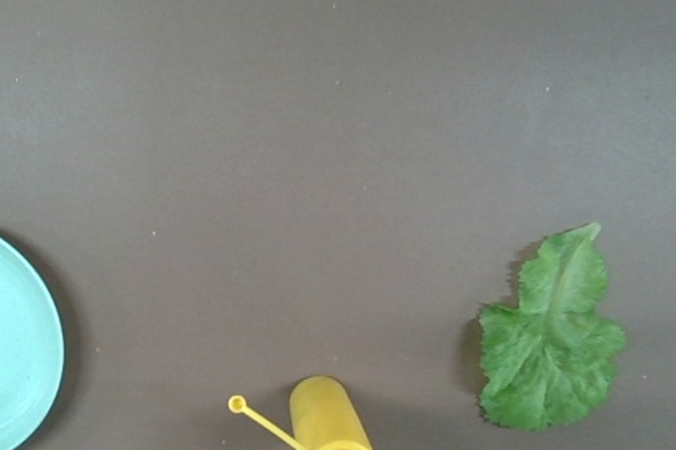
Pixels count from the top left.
Before I go further, how long is the leaf? No need to be exact. Tell me briefly. -> The object referred to as the leaf is roughly 14 centimeters long.
Edge to edge, how wide is the leaf? No need to be exact. Tell me briefly. -> The real width of the leaf is roughly 9 centimeters.
